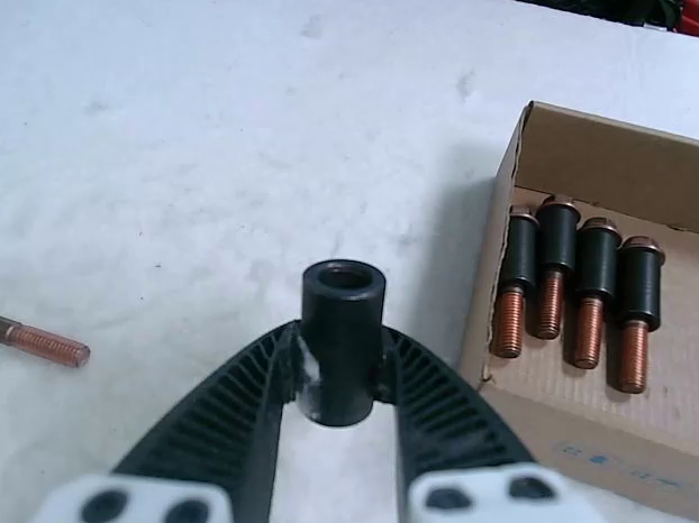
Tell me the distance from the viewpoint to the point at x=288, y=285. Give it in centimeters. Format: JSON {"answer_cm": 22.7}
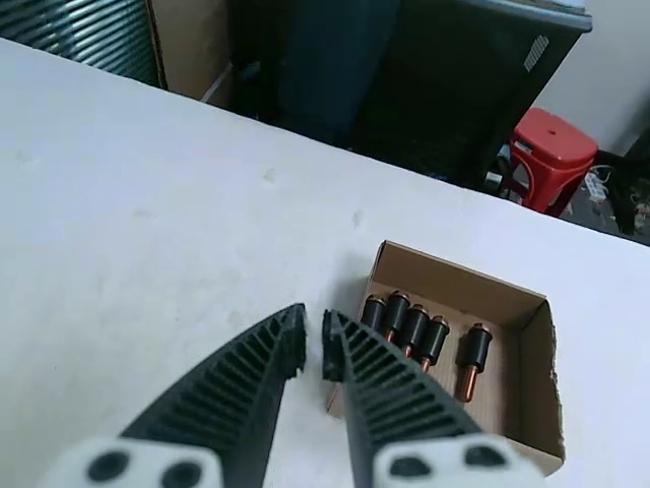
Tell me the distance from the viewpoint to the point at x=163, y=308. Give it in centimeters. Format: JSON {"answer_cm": 36.3}
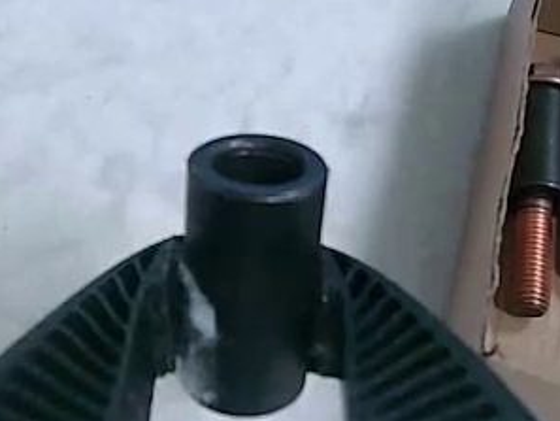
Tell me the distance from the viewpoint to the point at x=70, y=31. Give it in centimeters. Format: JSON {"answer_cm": 25.9}
